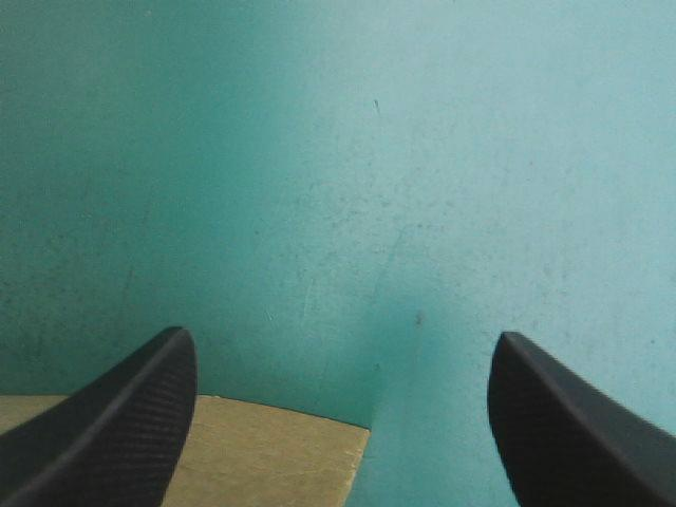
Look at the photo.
Q: Which is further into the scene, pixel column 204, row 78 or pixel column 506, row 344?
A: pixel column 204, row 78
Q: Calculate the distance from pixel column 313, row 195 to pixel column 400, row 111. (Unit: inches)
A: 3
Q: Find the depth of pixel column 606, row 172. (Unit: inches)
A: 13
Q: How far back from the lens is pixel column 193, row 265 in inches?
A: 14
Q: How far away from the viewer does pixel column 313, row 195 sit in inches?
A: 14
